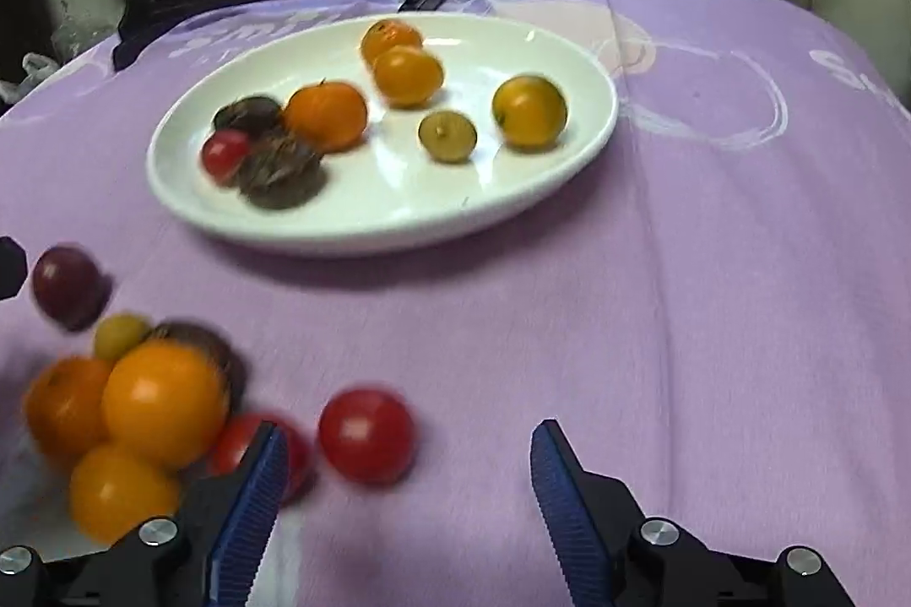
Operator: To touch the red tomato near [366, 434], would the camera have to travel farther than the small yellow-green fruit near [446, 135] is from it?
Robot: no
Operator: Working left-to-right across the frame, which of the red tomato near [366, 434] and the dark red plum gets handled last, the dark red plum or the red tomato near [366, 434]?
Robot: the red tomato
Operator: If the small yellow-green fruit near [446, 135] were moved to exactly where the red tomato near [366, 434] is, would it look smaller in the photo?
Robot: no
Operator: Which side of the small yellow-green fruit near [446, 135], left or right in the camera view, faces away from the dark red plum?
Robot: right
